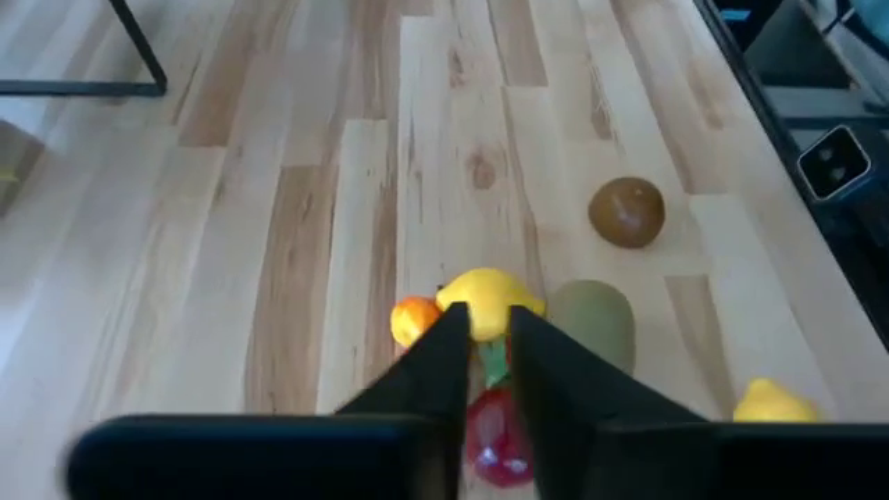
Is the gripper going to be short of the lemon at [770, 403] even after moving 4 centimetres in the direction it points? Reply YES or NO.
YES
Is the gripper going to be short of the red fruit at [497, 452] even after moving 10 centimetres in the direction it points? Reply YES or NO.
NO
Is the gripper going to be short of the green-brown oval fruit at [588, 306] even after moving 24 centimetres in the direction it points? Reply YES or NO.
NO
What left-right shift would put the TCP in line with the red fruit at [497, 452]? In cm, please.
right by 1.3
